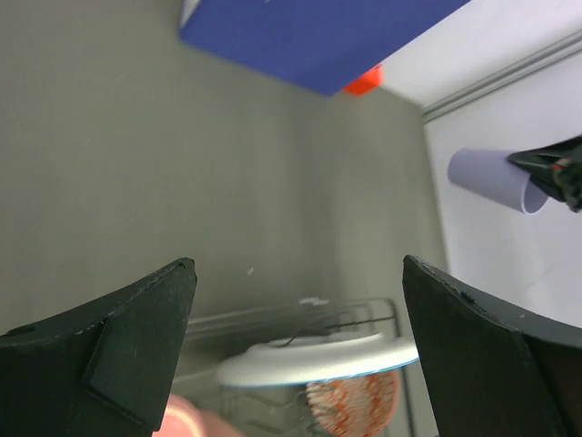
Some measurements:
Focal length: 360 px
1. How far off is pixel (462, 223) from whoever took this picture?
81.1 cm
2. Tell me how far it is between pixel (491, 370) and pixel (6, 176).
41.0 cm
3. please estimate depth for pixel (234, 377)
29.4 cm
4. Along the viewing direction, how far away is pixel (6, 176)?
33.5 cm
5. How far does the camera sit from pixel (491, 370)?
7.8 cm
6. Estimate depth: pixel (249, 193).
50.0 cm
